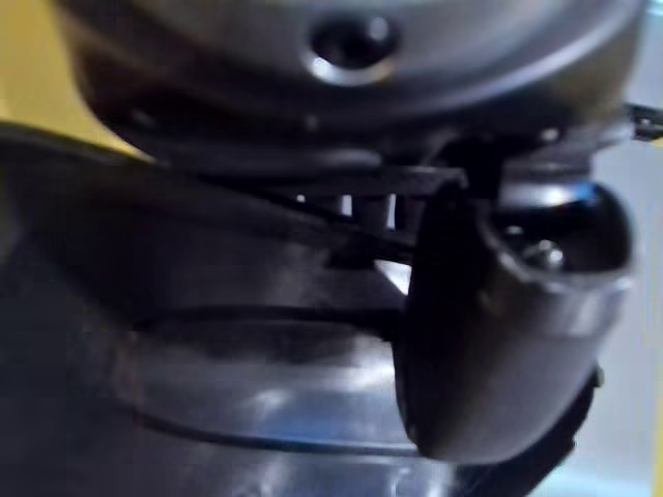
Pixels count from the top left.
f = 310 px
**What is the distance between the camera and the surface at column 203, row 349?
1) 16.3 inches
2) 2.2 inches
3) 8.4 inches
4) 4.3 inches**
4)

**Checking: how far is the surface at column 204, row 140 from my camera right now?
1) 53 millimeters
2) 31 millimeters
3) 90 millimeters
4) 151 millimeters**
1)

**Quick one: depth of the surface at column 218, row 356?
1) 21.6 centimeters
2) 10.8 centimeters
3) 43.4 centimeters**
2)

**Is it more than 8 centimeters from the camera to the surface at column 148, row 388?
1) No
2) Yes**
2)

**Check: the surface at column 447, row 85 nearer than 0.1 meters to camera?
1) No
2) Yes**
2)

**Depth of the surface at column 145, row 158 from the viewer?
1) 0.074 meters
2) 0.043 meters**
1)

